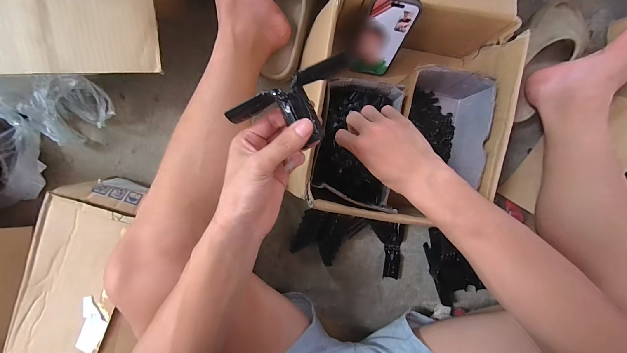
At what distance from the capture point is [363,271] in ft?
1.82

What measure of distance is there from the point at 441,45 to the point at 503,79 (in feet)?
0.42

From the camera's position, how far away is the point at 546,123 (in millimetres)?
469

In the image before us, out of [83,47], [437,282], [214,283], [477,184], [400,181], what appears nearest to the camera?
[214,283]

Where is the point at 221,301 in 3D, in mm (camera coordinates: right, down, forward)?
(-93, 126, 269)

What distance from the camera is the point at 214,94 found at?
1.263ft

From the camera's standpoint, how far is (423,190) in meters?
0.30

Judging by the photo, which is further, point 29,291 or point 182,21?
point 182,21

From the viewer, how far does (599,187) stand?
38.6 centimetres

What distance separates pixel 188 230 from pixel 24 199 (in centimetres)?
38.7

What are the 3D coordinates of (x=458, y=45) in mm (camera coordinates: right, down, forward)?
(266, -239, 488)

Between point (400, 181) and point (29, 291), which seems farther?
point (29, 291)

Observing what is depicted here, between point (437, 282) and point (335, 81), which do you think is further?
point (437, 282)

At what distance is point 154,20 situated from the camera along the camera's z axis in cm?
37.5

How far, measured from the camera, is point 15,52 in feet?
1.16

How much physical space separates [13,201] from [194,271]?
454mm

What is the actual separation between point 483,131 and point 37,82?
27.14 inches

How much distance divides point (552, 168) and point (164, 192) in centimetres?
59.6

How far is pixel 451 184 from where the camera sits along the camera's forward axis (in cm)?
29.2

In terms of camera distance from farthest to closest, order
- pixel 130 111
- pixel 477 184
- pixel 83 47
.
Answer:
pixel 130 111 → pixel 477 184 → pixel 83 47

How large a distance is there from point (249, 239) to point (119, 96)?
412 mm

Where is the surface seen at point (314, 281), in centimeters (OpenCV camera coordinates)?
(0.1, 21.4, 54.3)

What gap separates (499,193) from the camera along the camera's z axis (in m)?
0.57
